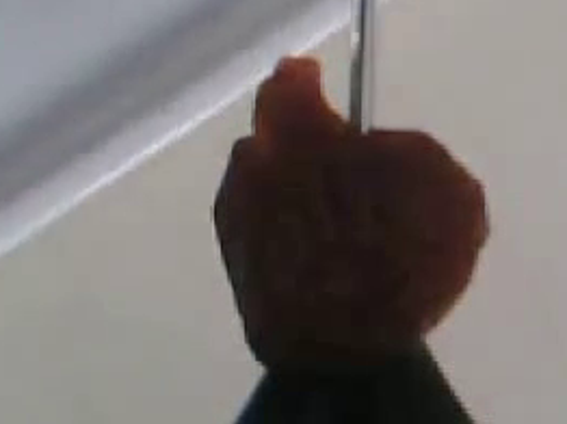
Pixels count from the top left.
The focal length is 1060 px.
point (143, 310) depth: 195 millimetres.
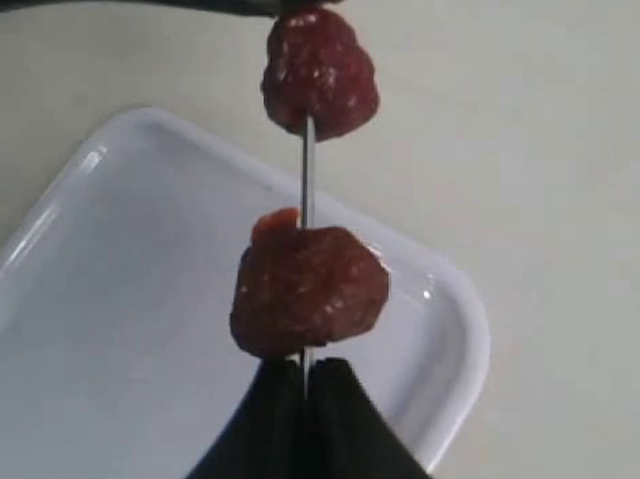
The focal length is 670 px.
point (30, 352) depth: 257 millimetres.
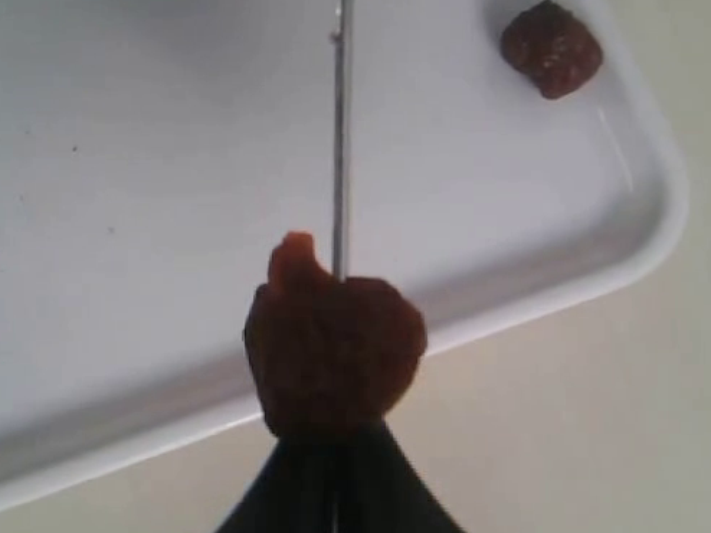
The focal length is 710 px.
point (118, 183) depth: 207 millimetres.
